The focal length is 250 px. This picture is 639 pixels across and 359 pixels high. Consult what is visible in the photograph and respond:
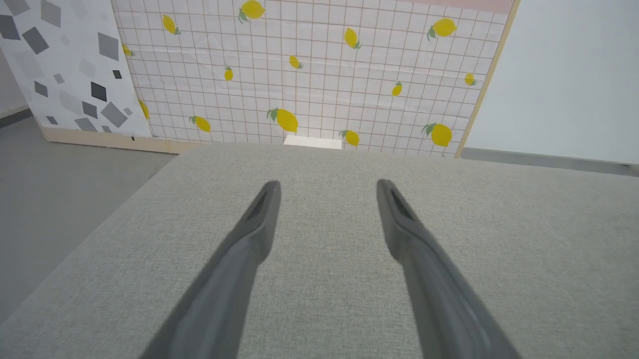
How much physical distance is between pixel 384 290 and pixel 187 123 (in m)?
1.017

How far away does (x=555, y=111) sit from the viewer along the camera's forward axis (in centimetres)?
102.0

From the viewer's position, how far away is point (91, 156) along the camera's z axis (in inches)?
41.59

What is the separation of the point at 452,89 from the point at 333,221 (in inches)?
31.15

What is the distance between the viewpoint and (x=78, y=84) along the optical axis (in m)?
0.928

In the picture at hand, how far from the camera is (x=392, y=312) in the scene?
203 mm

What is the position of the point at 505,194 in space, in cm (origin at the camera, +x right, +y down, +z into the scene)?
(27.7, 3.5, 35.2)

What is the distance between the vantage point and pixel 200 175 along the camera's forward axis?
1.220 feet

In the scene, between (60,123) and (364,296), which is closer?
(364,296)

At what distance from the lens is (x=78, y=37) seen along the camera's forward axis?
2.712 ft

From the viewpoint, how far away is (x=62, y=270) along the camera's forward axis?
0.708ft

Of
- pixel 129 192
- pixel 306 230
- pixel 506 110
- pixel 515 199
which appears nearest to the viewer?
pixel 306 230

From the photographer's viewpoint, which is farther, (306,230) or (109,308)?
(306,230)

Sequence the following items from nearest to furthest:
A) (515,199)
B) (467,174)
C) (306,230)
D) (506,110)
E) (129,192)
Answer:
(306,230), (515,199), (467,174), (129,192), (506,110)

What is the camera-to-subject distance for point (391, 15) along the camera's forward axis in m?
0.743

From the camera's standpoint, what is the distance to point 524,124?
106.2cm

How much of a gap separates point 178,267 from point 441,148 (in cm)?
97.8

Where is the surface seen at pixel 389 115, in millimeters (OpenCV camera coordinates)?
(271, -205, 912)

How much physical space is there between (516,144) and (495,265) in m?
1.171

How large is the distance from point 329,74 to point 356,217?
0.677 m

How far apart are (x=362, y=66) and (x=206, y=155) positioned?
2.042ft

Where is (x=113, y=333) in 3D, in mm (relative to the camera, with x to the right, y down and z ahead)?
(-155, 125, 178)

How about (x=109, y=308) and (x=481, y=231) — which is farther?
(x=481, y=231)
